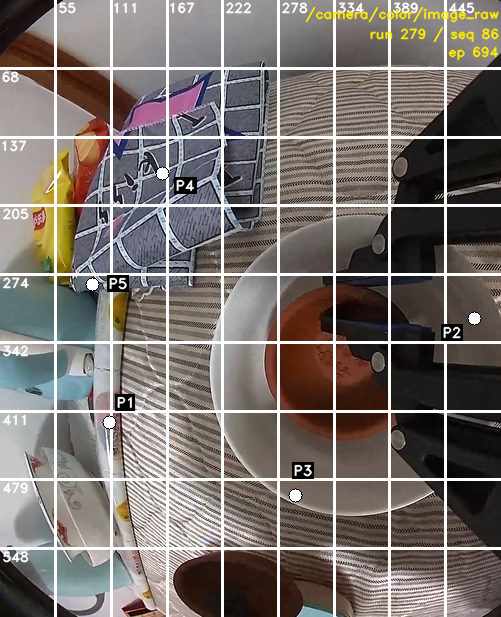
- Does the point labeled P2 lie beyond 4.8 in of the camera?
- No
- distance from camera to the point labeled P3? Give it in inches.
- 3.2 in
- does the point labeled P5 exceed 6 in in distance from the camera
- Yes
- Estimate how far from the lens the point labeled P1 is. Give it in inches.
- 8.4 in
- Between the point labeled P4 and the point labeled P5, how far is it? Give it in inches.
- 4.6 in
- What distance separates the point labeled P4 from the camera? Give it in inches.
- 7.7 in
